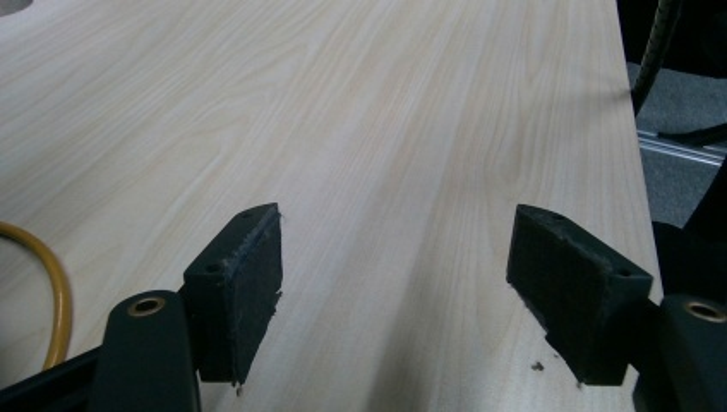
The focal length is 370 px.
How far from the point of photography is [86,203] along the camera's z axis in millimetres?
188

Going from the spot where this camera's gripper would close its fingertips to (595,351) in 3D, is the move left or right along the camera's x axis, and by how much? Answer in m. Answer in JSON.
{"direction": "right", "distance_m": 0.036}

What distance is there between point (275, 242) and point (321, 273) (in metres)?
0.072

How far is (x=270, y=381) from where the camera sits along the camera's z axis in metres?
0.138

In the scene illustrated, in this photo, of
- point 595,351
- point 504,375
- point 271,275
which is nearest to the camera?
point 595,351

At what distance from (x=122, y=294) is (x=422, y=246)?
0.438ft

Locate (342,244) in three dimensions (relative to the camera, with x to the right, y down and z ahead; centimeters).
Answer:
(-1.0, 1.8, 17.6)

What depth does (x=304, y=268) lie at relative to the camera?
168 mm

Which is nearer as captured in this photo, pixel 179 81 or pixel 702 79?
pixel 179 81

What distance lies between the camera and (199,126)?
0.743ft

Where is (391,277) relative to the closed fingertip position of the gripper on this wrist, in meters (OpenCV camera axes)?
(0.003, 0.024, 0.052)

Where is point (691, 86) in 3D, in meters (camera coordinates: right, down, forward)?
(1.246, -0.454, 1.404)

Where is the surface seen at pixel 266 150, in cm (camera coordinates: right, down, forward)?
(-5.6, -3.2, 21.5)

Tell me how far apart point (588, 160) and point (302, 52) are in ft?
0.689

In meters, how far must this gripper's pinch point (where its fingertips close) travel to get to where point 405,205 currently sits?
0.079

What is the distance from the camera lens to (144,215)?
7.26 inches

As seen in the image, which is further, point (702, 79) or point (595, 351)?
point (702, 79)

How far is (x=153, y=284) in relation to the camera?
0.161 m

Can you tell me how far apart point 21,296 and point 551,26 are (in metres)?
0.394

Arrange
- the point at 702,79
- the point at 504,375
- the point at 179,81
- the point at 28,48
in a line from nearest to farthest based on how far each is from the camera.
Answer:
the point at 504,375 < the point at 179,81 < the point at 28,48 < the point at 702,79

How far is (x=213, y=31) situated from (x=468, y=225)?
25.6 cm

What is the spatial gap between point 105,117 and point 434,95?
211mm

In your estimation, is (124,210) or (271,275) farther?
(124,210)

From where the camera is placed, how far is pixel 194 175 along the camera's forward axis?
0.201 m

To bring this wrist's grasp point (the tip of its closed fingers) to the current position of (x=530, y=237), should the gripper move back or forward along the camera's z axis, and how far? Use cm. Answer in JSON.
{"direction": "back", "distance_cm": 2.0}

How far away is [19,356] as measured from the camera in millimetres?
141

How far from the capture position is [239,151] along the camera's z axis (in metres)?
0.213
